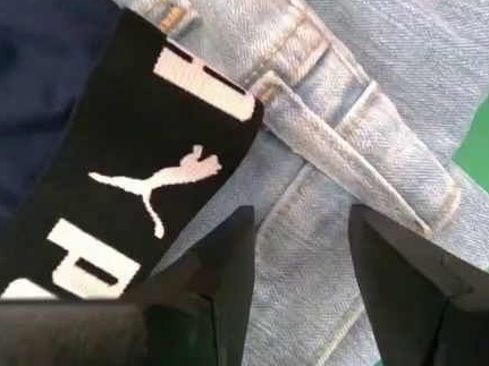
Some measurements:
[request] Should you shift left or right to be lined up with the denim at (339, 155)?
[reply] Right
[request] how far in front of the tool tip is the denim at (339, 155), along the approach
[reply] 0.8 cm
